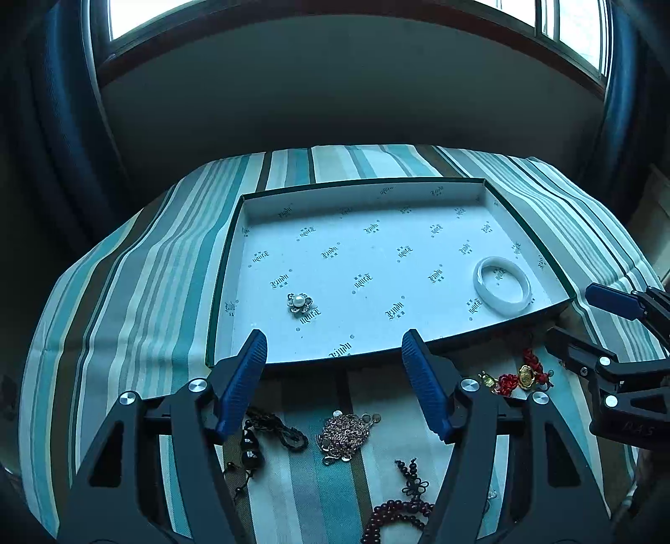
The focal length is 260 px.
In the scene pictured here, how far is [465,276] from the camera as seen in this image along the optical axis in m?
0.23

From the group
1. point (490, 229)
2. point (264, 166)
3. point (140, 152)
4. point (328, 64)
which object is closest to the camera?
point (490, 229)

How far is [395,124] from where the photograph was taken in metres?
0.67

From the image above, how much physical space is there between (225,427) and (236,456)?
0.12m

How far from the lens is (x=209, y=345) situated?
16.0 cm

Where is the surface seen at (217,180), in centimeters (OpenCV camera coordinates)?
(-22.3, -17.1, 43.1)

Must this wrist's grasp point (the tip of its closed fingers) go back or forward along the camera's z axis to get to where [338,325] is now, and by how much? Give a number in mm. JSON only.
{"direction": "forward", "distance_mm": 77}

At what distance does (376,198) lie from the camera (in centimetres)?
31.2

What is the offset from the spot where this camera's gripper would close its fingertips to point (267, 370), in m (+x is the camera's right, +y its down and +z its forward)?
(-0.045, 0.032, 0.029)

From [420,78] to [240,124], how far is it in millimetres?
538

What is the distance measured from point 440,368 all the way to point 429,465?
0.11 meters

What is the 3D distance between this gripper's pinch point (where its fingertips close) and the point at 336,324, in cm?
7.8

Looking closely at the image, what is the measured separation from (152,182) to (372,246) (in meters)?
0.83

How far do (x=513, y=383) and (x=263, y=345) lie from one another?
0.18 meters

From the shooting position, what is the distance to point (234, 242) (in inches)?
9.81

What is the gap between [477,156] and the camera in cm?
48.2

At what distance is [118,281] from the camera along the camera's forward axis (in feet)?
0.82

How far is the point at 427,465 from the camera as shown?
131mm

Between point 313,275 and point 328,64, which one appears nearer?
point 313,275

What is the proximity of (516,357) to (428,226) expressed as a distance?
0.18 meters

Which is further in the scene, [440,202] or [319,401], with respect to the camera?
[440,202]

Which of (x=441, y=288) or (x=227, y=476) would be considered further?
(x=441, y=288)

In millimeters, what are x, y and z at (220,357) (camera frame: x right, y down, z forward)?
(-85, 64, 169)

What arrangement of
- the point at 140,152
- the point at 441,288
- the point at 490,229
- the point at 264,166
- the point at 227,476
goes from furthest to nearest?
the point at 140,152 → the point at 264,166 → the point at 490,229 → the point at 441,288 → the point at 227,476

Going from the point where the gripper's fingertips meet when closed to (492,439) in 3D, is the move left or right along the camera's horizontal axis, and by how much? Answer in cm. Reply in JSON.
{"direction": "right", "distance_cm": 4.2}

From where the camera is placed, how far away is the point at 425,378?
83mm

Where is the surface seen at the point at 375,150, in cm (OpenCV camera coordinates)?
(8.1, -23.9, 46.5)
